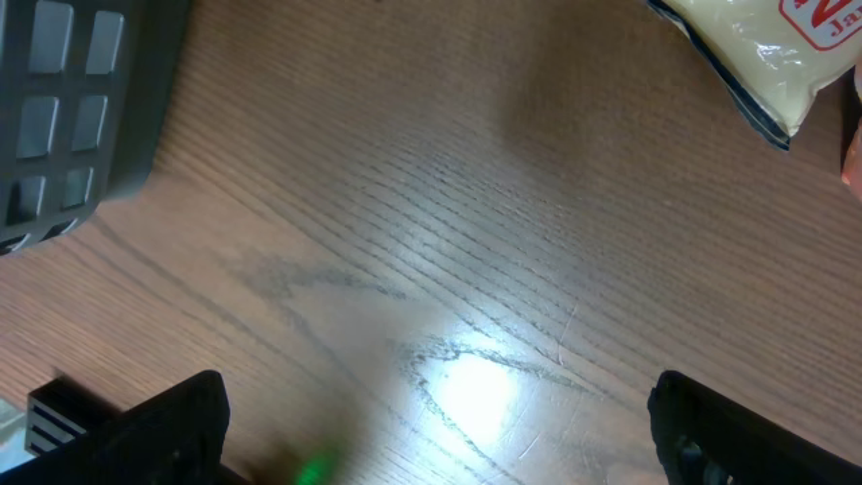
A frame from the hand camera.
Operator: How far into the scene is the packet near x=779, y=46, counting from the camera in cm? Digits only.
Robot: 13.1
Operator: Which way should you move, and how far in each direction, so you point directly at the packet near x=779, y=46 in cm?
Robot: right 10.5, then up 6.8
